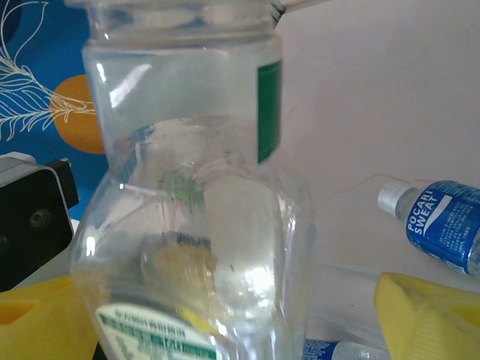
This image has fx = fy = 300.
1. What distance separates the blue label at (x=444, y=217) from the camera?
214 millimeters from the camera.
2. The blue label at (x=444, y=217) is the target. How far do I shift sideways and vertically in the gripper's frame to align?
Move the gripper 148 millimeters right and 49 millimeters down.
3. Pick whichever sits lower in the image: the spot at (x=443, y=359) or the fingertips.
The spot at (x=443, y=359) is lower in the image.
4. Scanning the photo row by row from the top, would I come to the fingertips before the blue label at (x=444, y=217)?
No.
